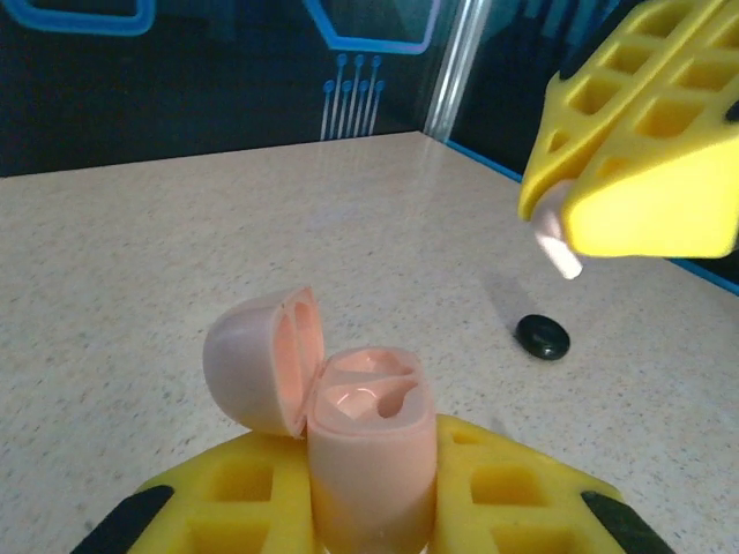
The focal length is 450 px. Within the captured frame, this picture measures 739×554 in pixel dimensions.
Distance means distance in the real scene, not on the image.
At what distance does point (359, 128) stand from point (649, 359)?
0.565m

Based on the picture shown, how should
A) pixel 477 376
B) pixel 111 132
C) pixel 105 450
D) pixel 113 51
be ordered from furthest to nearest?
pixel 111 132
pixel 113 51
pixel 477 376
pixel 105 450

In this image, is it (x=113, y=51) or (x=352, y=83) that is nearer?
(x=113, y=51)

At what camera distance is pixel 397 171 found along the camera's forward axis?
0.694 metres

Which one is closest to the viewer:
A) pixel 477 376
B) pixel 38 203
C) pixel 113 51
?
pixel 477 376

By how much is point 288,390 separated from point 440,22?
855 millimetres

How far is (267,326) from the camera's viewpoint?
0.066 metres

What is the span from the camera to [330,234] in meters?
0.503

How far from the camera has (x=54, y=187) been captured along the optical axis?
1.531 feet

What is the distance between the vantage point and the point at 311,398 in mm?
73

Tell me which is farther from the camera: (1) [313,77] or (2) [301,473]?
(1) [313,77]

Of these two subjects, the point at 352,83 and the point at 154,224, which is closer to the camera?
the point at 154,224

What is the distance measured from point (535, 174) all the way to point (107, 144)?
55.1 cm

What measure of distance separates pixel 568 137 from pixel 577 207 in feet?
0.068

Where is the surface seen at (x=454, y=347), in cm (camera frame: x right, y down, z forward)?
(7.4, 6.2, 39.1)

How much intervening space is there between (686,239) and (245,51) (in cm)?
59.3

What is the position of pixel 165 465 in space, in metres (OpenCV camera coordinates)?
(-0.118, 0.109, 0.257)

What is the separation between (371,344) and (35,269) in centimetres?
28.3

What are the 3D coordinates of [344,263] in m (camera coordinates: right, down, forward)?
(-0.025, -0.013, 0.462)

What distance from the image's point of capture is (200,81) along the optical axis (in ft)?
1.813

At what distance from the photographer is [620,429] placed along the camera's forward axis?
35.1 cm

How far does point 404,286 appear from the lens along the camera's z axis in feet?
1.479

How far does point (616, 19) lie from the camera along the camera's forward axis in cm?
11.7
